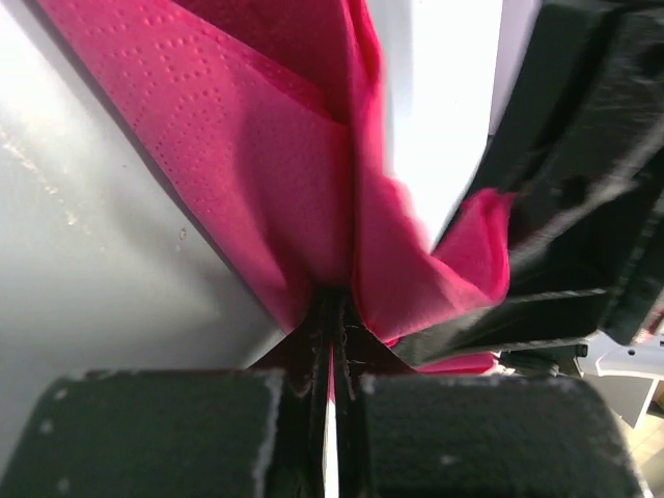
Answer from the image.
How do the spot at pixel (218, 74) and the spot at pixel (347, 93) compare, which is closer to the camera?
spot at pixel (218, 74)
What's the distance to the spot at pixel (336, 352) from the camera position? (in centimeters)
9.2
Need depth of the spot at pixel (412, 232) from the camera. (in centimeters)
10.2
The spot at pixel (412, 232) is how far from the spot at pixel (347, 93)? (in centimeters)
4.1
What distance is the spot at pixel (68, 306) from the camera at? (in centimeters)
7.3
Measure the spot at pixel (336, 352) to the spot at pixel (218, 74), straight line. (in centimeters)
6.5
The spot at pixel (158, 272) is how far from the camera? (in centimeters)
9.1
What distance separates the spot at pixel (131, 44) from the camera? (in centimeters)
6.8
